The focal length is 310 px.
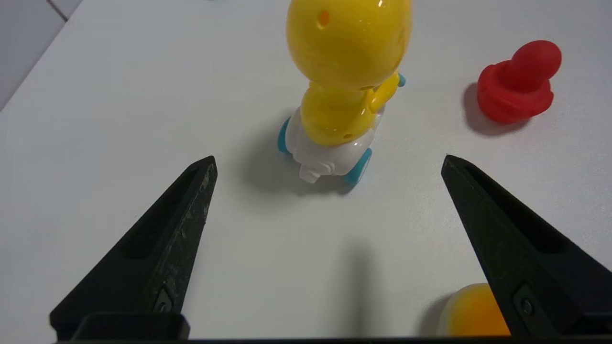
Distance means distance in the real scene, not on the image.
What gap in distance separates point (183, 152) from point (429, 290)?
6.92 inches

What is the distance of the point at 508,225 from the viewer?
0.08m

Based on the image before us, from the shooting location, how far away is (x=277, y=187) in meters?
0.20

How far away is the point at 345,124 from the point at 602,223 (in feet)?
0.53

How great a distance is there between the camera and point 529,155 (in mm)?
196

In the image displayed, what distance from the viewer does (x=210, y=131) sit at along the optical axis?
0.713ft

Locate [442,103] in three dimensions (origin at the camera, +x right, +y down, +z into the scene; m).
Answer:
(0.096, -0.050, 0.216)

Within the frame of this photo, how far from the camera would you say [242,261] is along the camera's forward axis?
0.18m

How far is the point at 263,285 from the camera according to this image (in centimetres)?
17.3

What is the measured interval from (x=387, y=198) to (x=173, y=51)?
8.10 inches

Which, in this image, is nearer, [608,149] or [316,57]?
[316,57]

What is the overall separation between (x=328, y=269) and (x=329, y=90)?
98 mm

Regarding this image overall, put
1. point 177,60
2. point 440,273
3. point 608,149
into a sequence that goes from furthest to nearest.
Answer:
point 177,60, point 608,149, point 440,273

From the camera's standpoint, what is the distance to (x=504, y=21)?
0.25 m

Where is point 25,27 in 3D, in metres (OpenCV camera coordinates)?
(-0.224, -0.117, 0.245)

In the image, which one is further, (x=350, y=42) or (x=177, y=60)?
(x=177, y=60)

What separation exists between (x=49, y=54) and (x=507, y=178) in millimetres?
364

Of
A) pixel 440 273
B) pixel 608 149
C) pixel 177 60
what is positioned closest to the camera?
pixel 440 273

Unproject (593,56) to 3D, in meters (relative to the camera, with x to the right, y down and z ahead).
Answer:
(0.213, -0.087, 0.226)

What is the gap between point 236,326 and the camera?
165 mm

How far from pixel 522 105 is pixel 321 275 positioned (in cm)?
16.0

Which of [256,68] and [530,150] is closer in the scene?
[530,150]

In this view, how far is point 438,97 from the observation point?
0.717ft
